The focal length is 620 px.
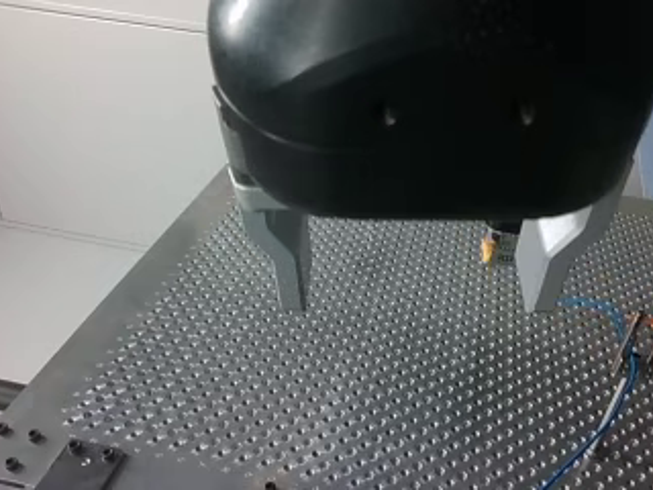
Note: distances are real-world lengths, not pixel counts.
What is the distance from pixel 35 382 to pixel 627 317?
653mm

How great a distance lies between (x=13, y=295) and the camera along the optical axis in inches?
70.91

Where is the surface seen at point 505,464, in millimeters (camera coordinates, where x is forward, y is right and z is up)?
(546, 161, -198)

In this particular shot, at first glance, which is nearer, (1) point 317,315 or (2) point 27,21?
(1) point 317,315

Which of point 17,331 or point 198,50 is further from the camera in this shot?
point 17,331

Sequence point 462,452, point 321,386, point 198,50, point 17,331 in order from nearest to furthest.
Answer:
point 462,452 → point 321,386 → point 198,50 → point 17,331

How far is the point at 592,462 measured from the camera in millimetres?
550

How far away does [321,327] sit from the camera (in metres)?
0.691

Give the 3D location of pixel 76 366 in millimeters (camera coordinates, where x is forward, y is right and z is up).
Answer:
(627, -244, -119)

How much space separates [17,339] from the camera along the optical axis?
165.5 cm

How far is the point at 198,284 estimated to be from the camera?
744mm

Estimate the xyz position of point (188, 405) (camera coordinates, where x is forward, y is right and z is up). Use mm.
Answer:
(592, -129, -151)

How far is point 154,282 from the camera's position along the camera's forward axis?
0.745 m

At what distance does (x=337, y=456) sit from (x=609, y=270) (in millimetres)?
482

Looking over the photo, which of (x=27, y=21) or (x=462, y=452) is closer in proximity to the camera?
(x=462, y=452)

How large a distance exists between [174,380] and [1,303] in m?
1.374

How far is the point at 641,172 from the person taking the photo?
104.6cm

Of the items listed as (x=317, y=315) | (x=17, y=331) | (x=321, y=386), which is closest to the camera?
(x=321, y=386)

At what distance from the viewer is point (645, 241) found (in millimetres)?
880

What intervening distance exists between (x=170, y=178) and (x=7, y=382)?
1219mm

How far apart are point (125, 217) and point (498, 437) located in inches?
62.38

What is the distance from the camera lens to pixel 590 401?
0.613m

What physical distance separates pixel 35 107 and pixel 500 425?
1628 millimetres
